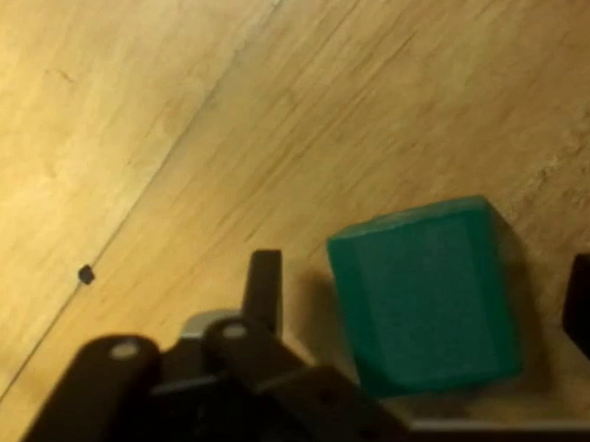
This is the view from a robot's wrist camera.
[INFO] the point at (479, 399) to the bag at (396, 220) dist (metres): not in the image
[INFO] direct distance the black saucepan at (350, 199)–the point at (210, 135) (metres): not in view
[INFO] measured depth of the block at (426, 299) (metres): 0.156
